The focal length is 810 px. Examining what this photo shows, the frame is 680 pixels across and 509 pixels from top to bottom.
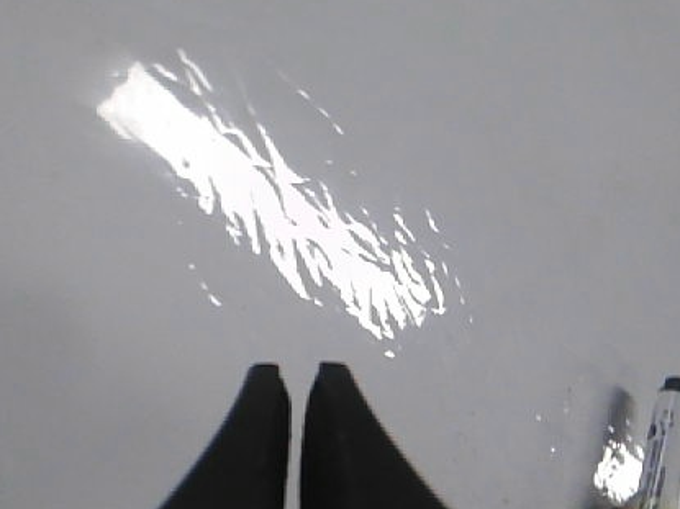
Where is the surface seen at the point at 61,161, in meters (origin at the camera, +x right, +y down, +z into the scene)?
(-0.074, -0.025, 0.209)

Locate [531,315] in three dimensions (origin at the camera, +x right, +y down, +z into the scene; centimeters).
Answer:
(7.1, 2.2, 30.9)

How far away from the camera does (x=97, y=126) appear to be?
0.709ft

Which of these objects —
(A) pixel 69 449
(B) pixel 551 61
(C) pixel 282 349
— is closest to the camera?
(A) pixel 69 449

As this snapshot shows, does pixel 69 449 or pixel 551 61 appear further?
pixel 551 61

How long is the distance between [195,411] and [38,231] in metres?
0.065

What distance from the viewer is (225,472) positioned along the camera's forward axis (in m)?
0.084

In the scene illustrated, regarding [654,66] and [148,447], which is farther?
[654,66]

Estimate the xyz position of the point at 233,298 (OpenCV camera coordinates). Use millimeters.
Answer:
(-31, 13, 235)

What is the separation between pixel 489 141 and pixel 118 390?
164mm

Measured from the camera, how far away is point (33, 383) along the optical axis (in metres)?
0.198

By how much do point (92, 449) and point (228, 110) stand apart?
10.3cm

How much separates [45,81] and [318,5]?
9.5 cm

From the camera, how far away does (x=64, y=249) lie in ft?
0.678

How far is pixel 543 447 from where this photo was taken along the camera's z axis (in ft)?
0.998

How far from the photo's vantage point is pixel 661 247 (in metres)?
0.359

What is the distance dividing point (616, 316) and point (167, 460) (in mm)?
199

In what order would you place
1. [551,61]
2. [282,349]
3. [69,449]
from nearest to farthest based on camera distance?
[69,449] < [282,349] < [551,61]

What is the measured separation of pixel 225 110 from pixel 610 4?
19.7 cm

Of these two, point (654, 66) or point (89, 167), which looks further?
point (654, 66)

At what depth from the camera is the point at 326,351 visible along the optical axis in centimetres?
25.3

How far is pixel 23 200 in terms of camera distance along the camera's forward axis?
20.2 centimetres

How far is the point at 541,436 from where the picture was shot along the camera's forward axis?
0.305 metres
